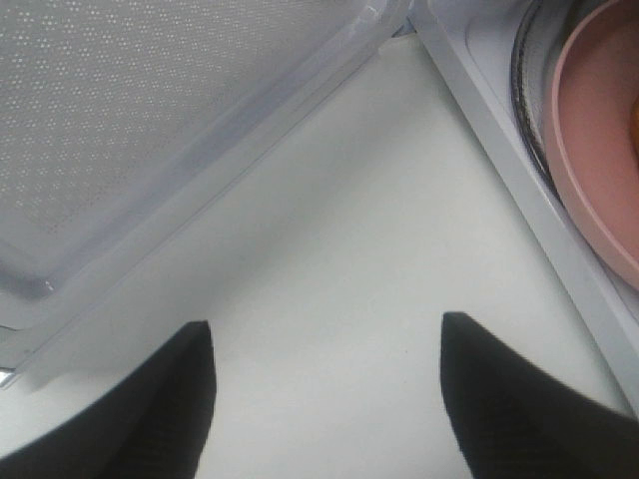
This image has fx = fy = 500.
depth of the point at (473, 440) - 100mm
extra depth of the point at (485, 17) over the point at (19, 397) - 49mm
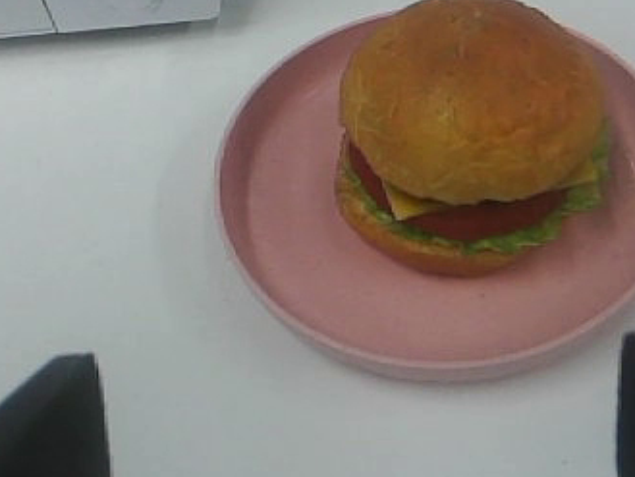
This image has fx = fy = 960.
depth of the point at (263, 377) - 409mm
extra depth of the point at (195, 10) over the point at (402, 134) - 159mm
